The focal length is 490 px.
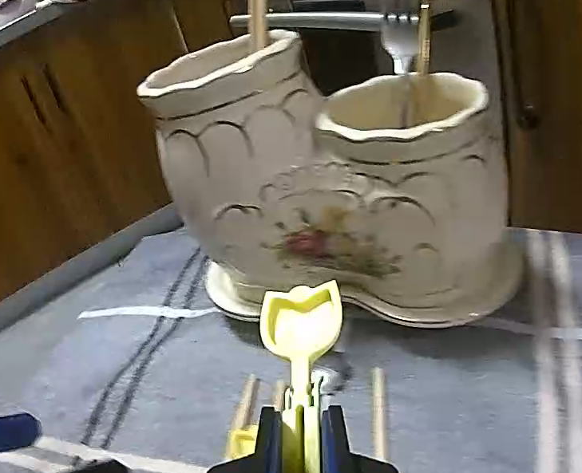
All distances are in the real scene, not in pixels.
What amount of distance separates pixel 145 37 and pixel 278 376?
1223 mm

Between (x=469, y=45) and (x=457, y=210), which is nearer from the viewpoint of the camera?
(x=457, y=210)

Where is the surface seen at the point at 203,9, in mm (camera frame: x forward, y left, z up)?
(1044, 201, 531)

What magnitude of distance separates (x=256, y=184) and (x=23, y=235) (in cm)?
128.4

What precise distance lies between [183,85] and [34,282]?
1355 millimetres

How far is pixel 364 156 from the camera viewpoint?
0.201 meters

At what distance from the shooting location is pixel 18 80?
1109 mm

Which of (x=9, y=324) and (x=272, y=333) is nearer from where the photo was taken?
(x=272, y=333)

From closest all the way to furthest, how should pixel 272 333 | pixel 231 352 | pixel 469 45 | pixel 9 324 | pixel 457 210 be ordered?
1. pixel 272 333
2. pixel 457 210
3. pixel 231 352
4. pixel 469 45
5. pixel 9 324

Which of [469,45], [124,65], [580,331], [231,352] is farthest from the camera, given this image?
[124,65]

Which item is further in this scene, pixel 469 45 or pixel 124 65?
pixel 124 65

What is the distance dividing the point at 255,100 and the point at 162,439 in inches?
7.02

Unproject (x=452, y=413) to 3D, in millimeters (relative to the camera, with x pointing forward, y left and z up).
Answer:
(210, -76, -81)

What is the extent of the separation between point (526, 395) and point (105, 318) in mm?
285

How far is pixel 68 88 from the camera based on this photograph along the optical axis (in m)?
1.184

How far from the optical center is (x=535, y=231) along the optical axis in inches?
11.43

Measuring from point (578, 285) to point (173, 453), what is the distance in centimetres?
24.4

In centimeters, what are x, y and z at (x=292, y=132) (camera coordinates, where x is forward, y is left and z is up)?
(22.1, -0.1, 4.8)

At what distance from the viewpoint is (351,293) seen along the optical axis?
0.860 feet

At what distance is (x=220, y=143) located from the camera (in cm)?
21.7

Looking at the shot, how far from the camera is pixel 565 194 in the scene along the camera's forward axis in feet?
1.385

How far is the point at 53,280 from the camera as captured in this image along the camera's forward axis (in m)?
1.365

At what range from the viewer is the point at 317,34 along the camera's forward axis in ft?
2.271
